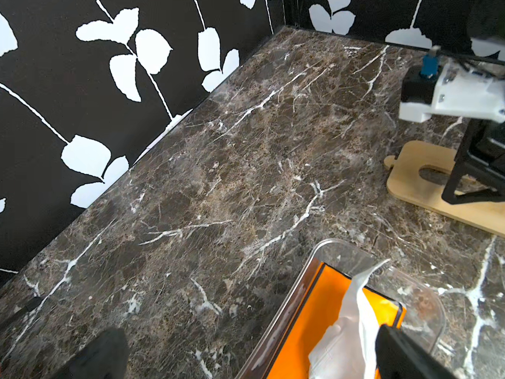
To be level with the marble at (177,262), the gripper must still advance 25.6 centimeters.
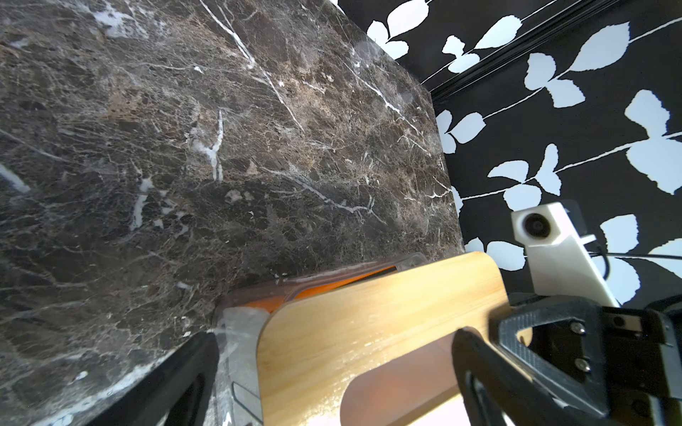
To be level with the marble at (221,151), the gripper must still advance 16.7 centimeters.
